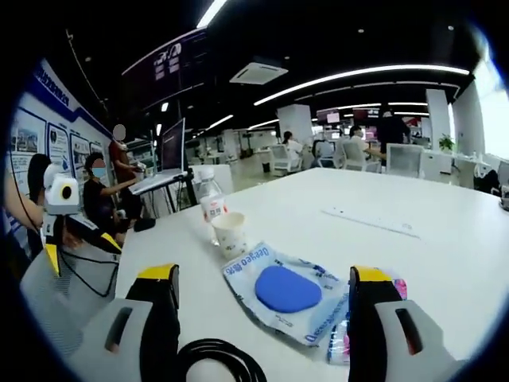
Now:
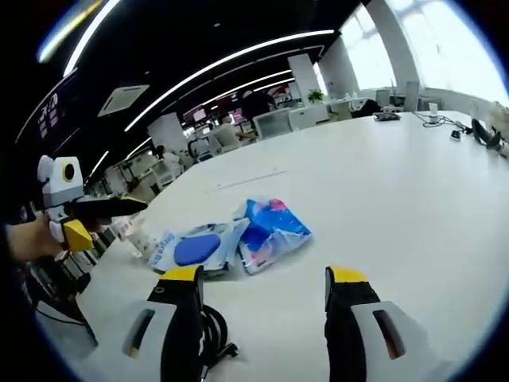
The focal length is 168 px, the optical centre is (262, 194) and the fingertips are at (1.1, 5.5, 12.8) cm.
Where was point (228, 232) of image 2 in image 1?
[336, 296]
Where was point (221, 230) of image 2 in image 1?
[328, 285]
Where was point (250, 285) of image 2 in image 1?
[319, 373]
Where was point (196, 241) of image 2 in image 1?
[291, 279]
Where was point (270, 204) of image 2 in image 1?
[394, 282]
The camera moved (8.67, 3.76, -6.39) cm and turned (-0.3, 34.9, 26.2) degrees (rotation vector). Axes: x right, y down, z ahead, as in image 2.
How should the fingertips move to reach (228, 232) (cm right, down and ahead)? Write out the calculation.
Match in image 1: (336, 296)
Lens distortion: too large to triangulate
Depth by eye ≈ 28.5 cm
Right of the camera ≈ -5.9 cm
Down from the camera ≈ 6.8 cm
Offset = (right, down, depth) − fingertips = (-5.9, 6.8, 28.5) − (1.1, 5.5, 12.8) = (-7.0, 1.3, 15.7) cm
Between the fingers? no
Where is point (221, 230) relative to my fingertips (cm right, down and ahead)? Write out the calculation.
Match in image 1: (328, 285)
Lens distortion: too large to triangulate
Depth by eye ≈ 30.1 cm
Right of the camera ≈ -7.6 cm
Down from the camera ≈ 6.8 cm
Offset = (right, down, depth) − fingertips = (-7.6, 6.8, 30.1) − (1.1, 5.5, 12.8) = (-8.7, 1.3, 17.3) cm
Between the fingers? no
